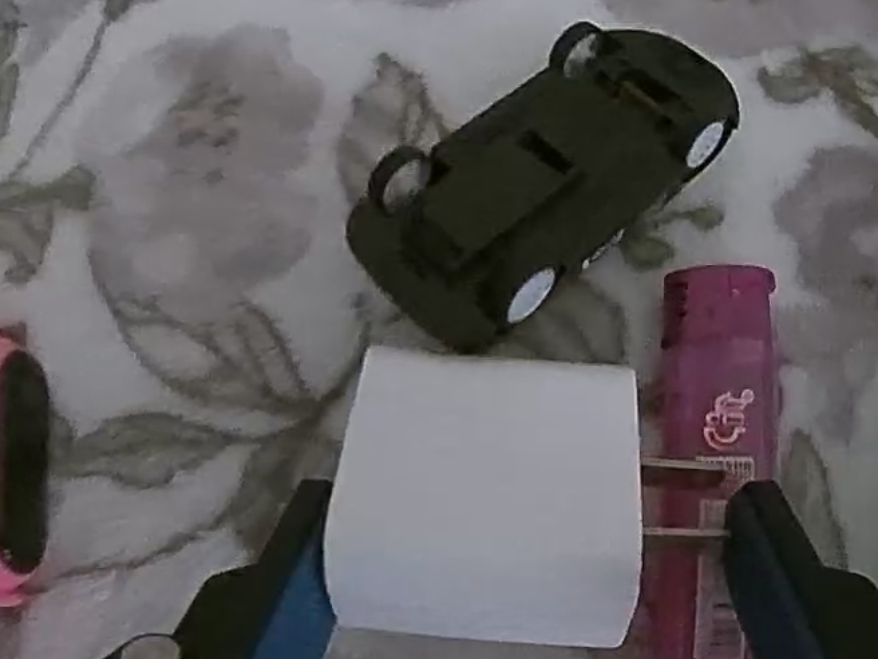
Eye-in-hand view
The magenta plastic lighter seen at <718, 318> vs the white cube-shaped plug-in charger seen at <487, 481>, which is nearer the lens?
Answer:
white cube-shaped plug-in charger
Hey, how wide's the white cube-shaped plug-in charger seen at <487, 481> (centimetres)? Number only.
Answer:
4.1
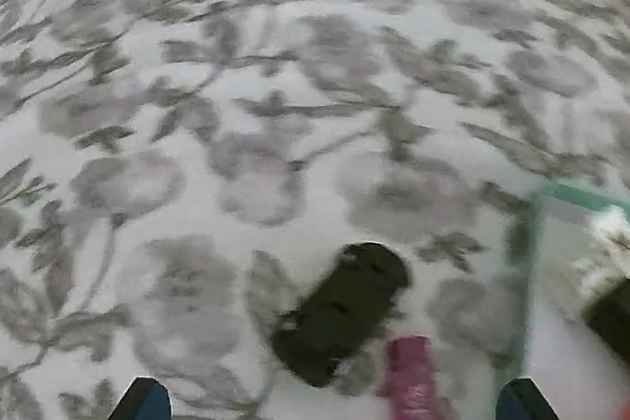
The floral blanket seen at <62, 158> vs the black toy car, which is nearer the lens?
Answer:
black toy car
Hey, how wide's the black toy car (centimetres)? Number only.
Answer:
3.2
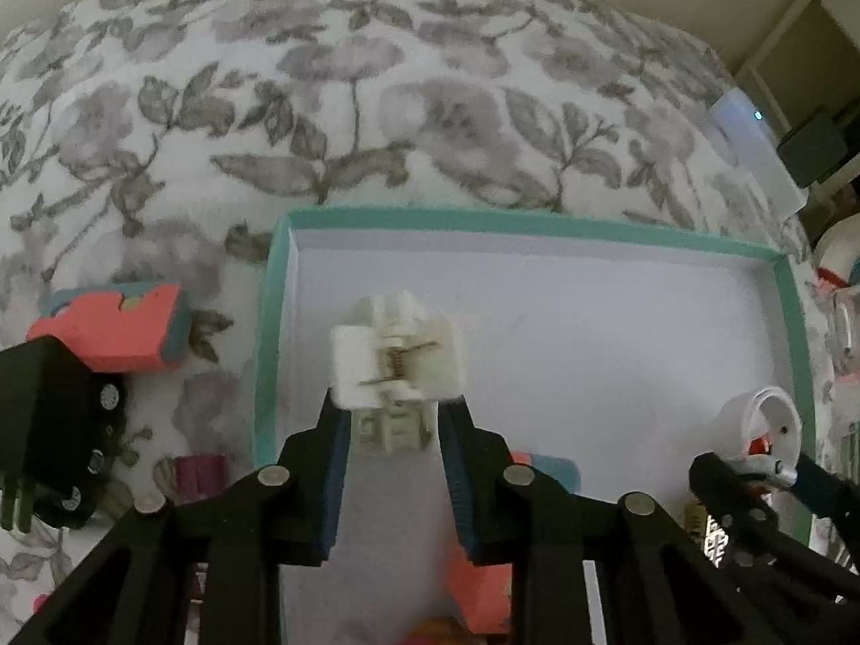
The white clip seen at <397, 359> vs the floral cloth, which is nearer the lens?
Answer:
white clip
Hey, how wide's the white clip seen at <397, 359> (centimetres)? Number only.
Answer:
3.4
